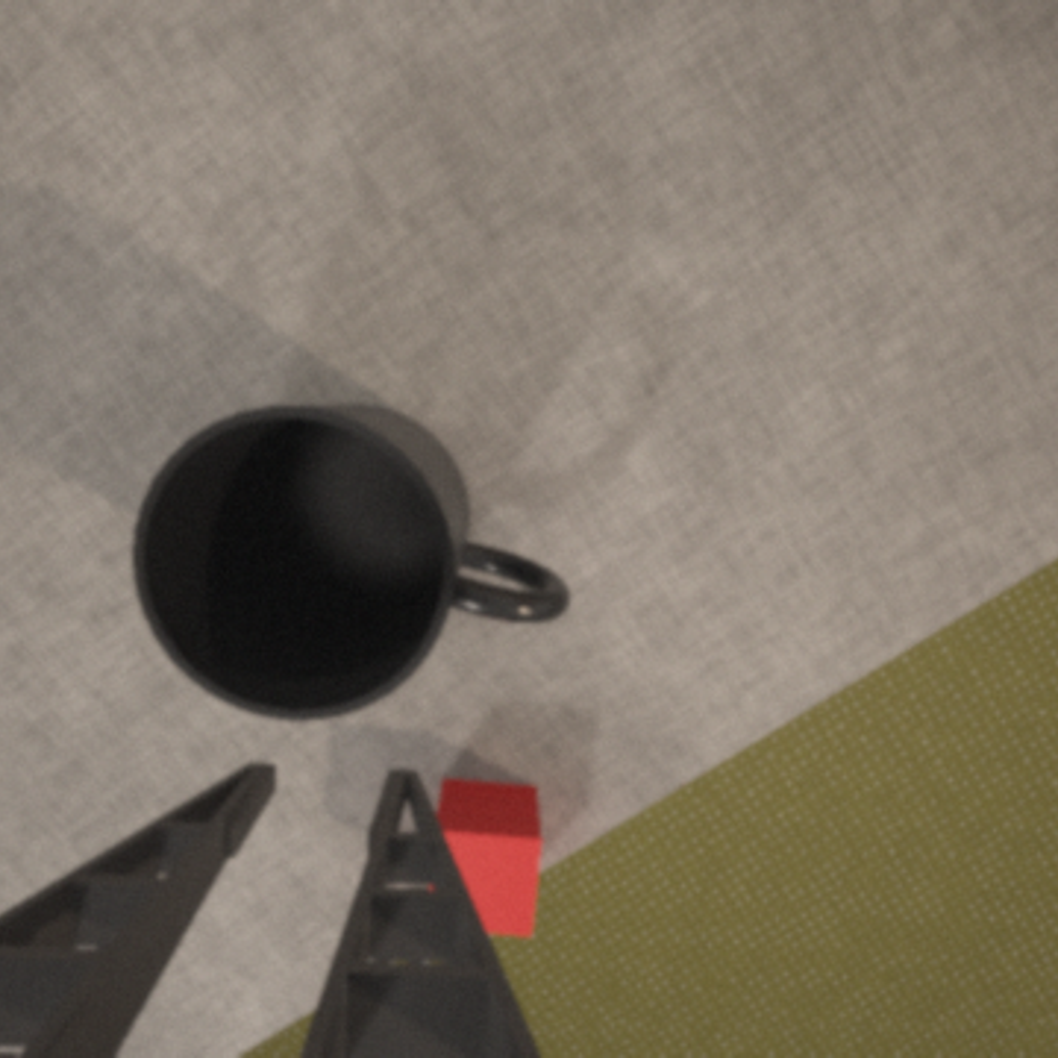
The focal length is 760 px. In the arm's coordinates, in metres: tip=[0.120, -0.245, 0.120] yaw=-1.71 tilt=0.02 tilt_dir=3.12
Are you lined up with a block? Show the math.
Block: pixel (495, 847)
Spot straight below the gripper: (421, 583)
Gap right in the image ≈ 0.033 m
Gap up in the image ≈ -0.088 m
Image right, in the arm's axes = (cos(yaw), sin(yaw)) = (cos(-1.71), sin(-1.71)) = (-0.139, -0.990)
Image up, in the arm's axes = (-sin(yaw), cos(yaw)) = (0.990, -0.139)
Move = gap right × image right + gap up × image up = 0.033 × (-0.139, -0.990) + (-0.088) × (0.990, -0.139) = (-0.092, -0.020) m
Target = tip + move = (0.120, -0.245) + (-0.092, -0.020) = (0.028, -0.265) m
Distance to move = √((-0.092)² + (-0.020)²) = 0.094 m
Lined up (within 0.02 m)? 0.094 ≥ 0.02, so no
